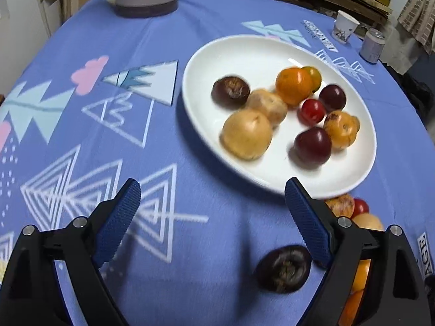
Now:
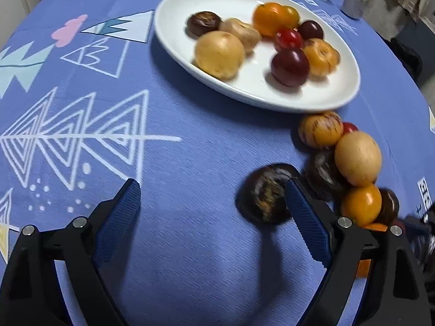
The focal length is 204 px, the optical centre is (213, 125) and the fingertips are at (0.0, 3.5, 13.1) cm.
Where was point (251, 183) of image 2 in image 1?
[268, 263]
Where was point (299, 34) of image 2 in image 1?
[321, 102]
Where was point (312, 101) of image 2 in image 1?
[331, 181]
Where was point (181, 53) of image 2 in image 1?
[208, 129]
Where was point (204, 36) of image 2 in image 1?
[233, 115]
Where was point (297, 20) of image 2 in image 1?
[320, 82]
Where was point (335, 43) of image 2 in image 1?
[355, 109]
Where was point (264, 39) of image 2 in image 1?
[288, 109]
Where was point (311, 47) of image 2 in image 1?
[334, 122]
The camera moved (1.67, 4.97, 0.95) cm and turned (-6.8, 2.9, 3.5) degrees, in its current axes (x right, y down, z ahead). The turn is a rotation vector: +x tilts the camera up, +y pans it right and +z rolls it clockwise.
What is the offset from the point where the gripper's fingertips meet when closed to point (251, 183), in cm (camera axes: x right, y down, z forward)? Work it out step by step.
Same point in image 1: (268, 263)
Lens distortion: too large to triangulate
Estimated depth ≈ 12.9 cm
Right of the camera ≈ 2.5 cm
Down from the camera ≈ 3.8 cm
From the fingertips = (right, down, depth) − fingertips = (2.5, 3.8, 12.9) − (0.0, 3.5, 13.1) = (2.5, 0.3, -0.2) cm
If I closed now, would that point be between the fingertips? maybe
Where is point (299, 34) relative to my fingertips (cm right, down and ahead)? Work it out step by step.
Same point in image 1: (321, 102)
Lens distortion: too large to triangulate
Estimated depth ≈ 21.0 cm
Right of the camera ≈ 10.2 cm
Down from the camera ≈ -10.8 cm
From the fingertips = (right, down, depth) − fingertips = (10.2, -10.8, 21.0) − (0.0, 3.5, 13.1) = (10.2, -14.3, 7.9) cm
If I closed now, would that point be between the fingertips? no
